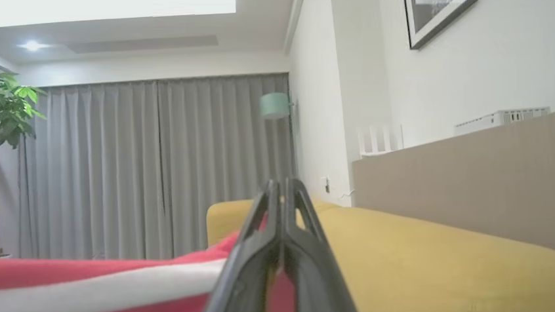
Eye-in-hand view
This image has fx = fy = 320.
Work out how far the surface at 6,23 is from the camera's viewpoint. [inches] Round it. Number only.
107
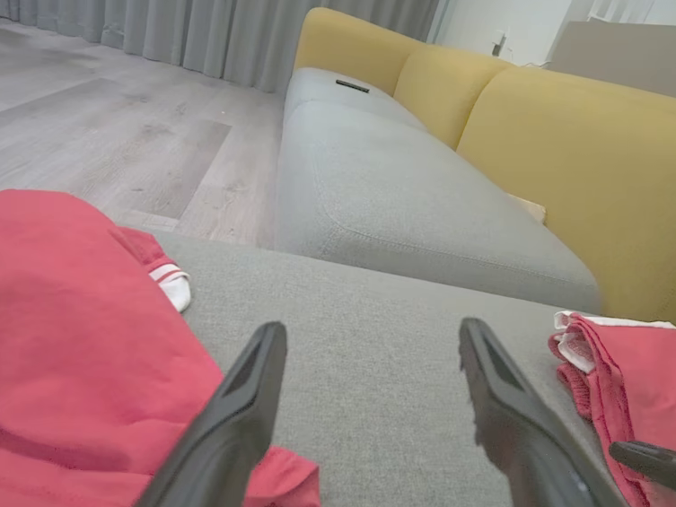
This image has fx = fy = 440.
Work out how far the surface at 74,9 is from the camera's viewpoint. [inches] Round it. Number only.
126
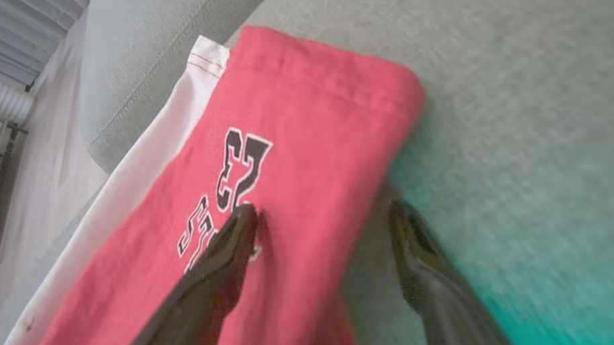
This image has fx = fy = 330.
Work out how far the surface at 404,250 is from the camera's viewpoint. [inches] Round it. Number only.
3
